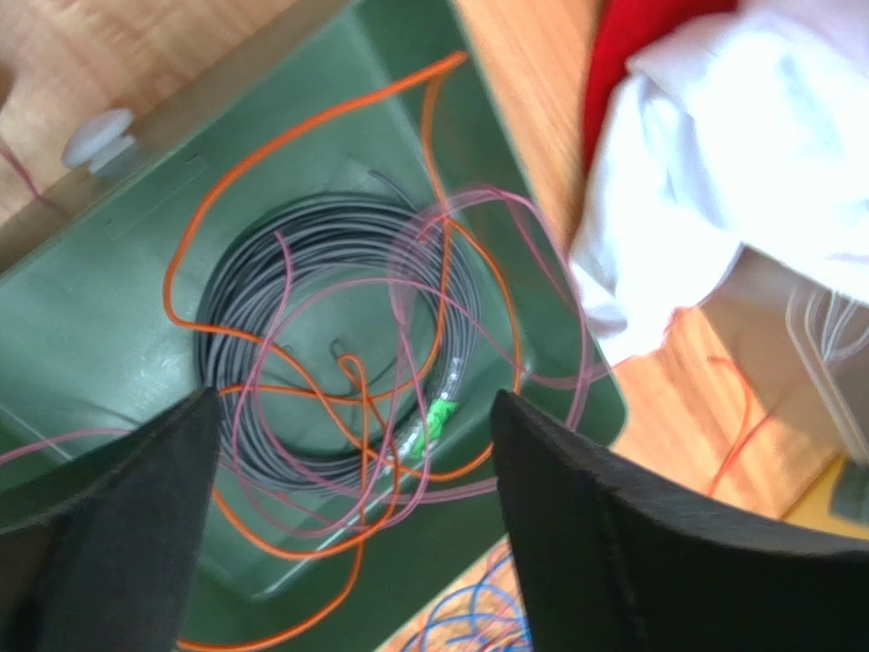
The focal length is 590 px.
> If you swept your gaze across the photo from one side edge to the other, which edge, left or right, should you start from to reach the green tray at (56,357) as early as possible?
left
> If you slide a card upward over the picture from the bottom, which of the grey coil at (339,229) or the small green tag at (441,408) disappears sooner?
the small green tag
